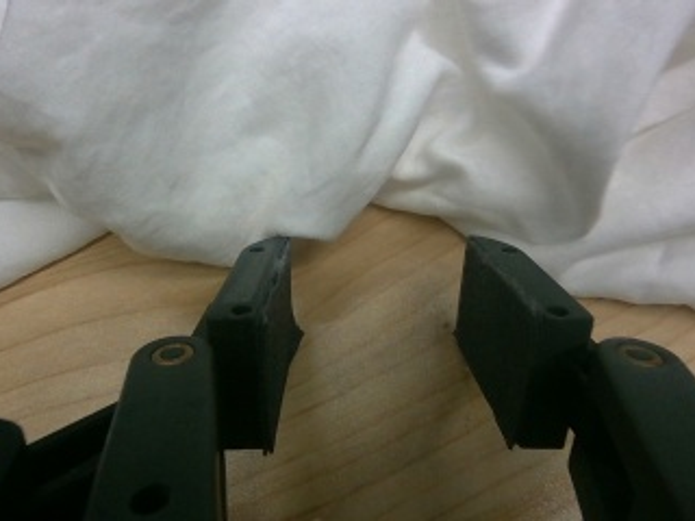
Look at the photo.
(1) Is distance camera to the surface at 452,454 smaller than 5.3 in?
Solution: Yes.
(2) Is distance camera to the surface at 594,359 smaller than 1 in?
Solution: No.
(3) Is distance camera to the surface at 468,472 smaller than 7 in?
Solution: Yes.
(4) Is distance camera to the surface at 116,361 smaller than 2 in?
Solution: No.
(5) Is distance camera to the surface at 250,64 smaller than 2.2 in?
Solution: No.
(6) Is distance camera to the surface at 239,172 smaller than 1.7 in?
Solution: No.
